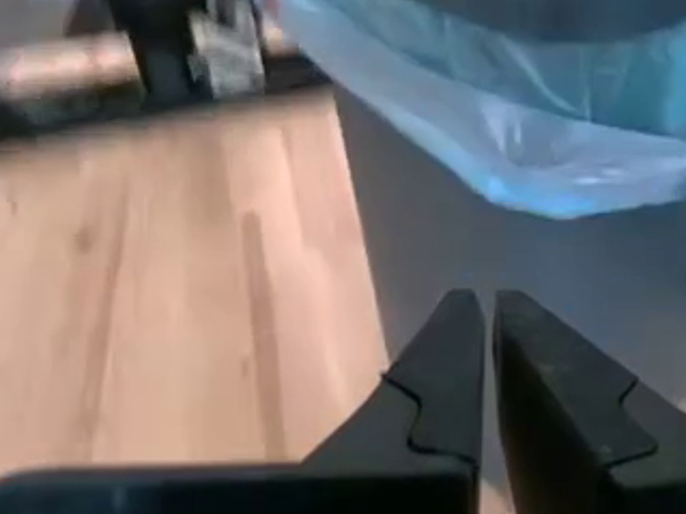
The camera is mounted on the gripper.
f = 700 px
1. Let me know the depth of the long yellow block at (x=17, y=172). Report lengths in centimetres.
This photo doesn't show any long yellow block.
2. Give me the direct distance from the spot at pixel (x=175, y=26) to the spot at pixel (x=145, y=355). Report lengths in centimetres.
Estimated: 31.1 centimeters.
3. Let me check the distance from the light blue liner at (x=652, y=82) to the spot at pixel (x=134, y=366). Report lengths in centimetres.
Approximately 37.7 centimeters.
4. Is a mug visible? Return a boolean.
false
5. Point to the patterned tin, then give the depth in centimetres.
I don't see a patterned tin.
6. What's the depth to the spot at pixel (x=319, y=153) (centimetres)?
Roughly 60.5 centimeters from the viewpoint.
